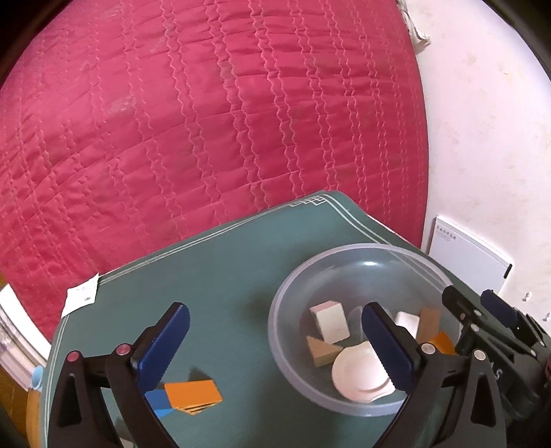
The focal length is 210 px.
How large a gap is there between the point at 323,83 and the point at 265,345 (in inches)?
21.60

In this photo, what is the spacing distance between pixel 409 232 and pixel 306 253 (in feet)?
2.036

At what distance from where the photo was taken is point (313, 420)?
14.6 centimetres

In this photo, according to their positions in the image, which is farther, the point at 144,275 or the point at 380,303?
the point at 144,275

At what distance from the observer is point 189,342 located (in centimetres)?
24.5

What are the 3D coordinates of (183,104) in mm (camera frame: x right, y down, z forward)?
(-190, -278, 335)

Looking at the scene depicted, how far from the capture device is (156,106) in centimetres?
31.7

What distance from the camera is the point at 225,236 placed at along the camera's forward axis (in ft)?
1.457

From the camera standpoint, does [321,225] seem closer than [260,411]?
No

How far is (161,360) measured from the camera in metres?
0.071

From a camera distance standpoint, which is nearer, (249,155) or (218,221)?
(249,155)

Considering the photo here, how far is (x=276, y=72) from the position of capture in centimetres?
36.1

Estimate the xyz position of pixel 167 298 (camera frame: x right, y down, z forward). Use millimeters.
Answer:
(-185, 98, 319)

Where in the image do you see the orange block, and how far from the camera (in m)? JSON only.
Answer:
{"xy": [193, 394], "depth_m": 0.165}

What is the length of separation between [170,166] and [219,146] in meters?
0.114

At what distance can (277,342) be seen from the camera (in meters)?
0.193

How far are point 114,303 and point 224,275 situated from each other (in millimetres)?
253

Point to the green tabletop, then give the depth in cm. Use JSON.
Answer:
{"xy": [224, 276], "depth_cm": 34.3}

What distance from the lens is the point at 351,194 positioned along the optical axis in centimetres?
56.3
